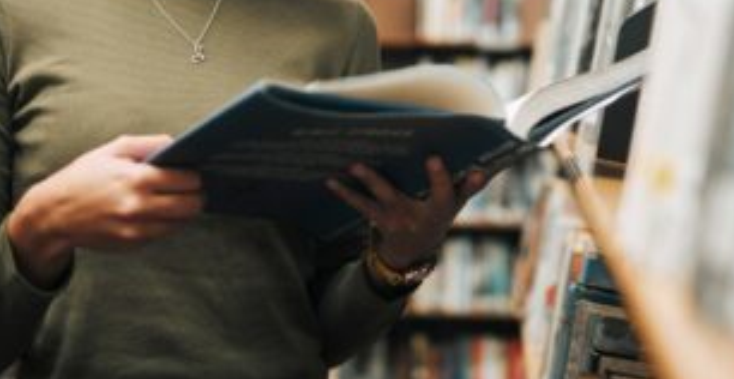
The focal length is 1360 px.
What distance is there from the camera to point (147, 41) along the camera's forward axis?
1.29 metres

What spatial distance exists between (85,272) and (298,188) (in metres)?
0.27

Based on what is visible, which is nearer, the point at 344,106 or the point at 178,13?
the point at 344,106

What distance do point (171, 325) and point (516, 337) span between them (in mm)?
3935

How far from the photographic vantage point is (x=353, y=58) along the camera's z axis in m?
1.42

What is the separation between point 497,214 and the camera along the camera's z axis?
198 inches

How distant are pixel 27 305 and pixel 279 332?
254 mm

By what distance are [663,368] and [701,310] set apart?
0.09ft

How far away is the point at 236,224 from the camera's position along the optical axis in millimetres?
1293

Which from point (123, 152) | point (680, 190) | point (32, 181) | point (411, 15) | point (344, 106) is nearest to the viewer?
point (680, 190)

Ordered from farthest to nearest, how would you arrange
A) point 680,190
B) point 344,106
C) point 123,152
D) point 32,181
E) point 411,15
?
point 411,15 > point 32,181 > point 123,152 > point 344,106 > point 680,190

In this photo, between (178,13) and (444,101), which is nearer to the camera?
(444,101)

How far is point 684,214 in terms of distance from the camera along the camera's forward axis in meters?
0.50

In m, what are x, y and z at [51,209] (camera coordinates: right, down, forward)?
(-0.25, 0.02, 1.07)

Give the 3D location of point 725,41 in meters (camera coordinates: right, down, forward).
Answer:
(0.13, -0.05, 0.47)

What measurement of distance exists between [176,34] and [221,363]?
0.31 meters

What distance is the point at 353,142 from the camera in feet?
3.12

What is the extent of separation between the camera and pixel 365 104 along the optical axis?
86 centimetres

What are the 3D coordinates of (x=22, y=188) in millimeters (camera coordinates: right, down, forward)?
(-317, -2, 1269)

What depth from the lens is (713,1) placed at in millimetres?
505

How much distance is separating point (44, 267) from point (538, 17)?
4.08m

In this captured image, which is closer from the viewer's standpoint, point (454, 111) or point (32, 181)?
point (454, 111)

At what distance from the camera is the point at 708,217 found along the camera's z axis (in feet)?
1.54
